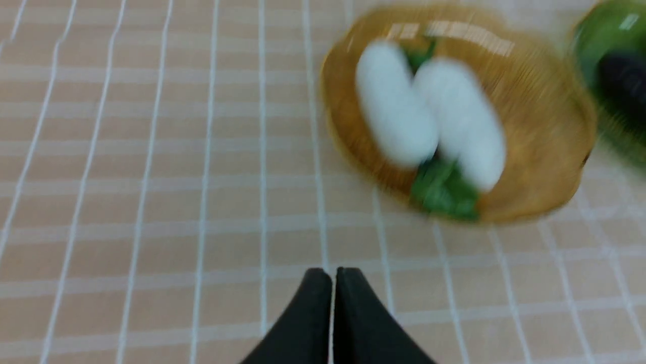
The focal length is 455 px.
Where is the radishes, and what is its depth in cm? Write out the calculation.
Position in the image: (394, 106)
Endpoints: (365, 118), (418, 93)
Span in the image = sqrt((418 - 365)^2 + (118 - 93)^2) = 59 px
Real span ≈ 4.2 cm
Distance from the camera = focal length * real span / span in the image = 455 * 4.2 / 59 = 32.4 cm
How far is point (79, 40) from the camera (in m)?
0.418
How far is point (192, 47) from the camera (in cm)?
42.6
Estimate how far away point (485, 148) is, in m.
0.311
